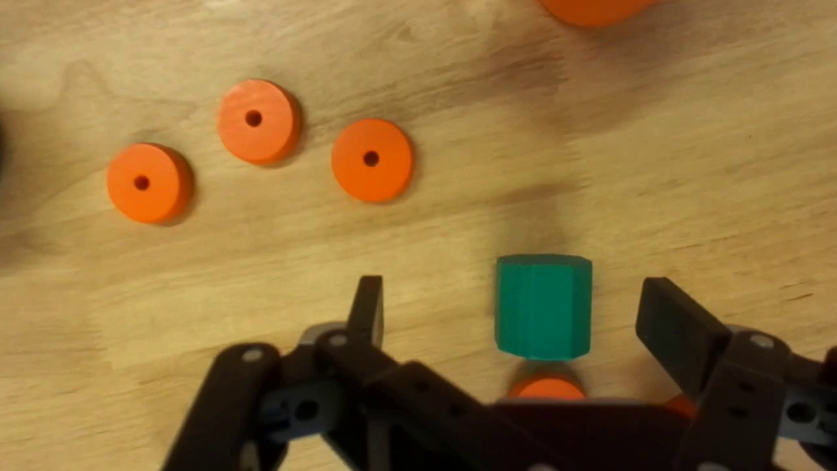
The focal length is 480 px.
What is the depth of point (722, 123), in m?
0.212
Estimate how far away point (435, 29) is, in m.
0.216
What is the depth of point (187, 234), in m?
0.231
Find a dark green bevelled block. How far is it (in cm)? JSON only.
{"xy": [545, 282], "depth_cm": 18.5}
